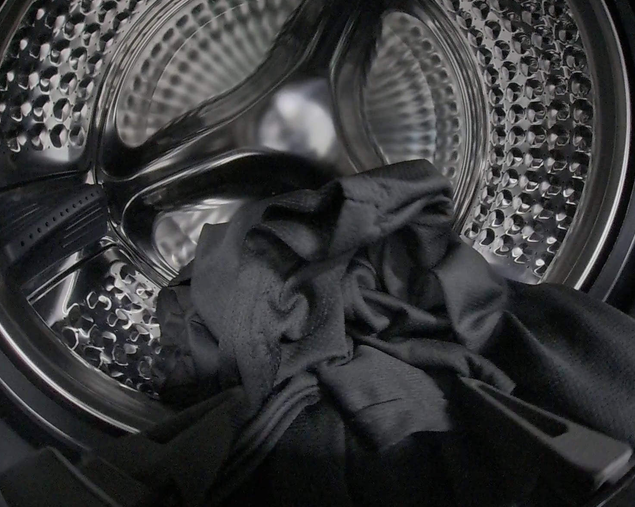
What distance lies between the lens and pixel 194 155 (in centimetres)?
20.6

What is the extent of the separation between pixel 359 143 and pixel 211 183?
0.520 feet

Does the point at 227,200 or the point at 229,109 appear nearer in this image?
the point at 229,109

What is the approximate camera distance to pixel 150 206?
22.9 cm

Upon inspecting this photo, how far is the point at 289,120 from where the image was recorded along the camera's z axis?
0.20 metres

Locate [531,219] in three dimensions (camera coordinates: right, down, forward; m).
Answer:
(0.220, -0.042, 0.168)

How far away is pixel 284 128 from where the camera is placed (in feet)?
0.65

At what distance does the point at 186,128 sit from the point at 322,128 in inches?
5.47

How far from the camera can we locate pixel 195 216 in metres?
0.25

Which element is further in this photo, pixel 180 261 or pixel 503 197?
pixel 180 261

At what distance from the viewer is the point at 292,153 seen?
20.8 centimetres

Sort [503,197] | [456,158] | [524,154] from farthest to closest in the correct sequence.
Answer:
1. [456,158]
2. [503,197]
3. [524,154]

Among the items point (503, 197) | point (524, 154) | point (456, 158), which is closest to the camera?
point (524, 154)

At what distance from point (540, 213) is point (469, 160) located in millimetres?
133

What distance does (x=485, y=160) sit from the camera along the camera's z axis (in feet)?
0.77

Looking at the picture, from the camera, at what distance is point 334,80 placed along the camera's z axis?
188mm

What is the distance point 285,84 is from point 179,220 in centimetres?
18.9

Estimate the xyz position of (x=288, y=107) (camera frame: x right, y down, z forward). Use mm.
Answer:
(-31, -138, 193)

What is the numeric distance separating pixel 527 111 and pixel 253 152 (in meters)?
0.29

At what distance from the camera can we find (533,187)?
166 mm

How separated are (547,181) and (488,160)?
3.67 inches

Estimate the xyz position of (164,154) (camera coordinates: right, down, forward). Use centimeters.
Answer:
(-16.4, -10.6, 20.6)
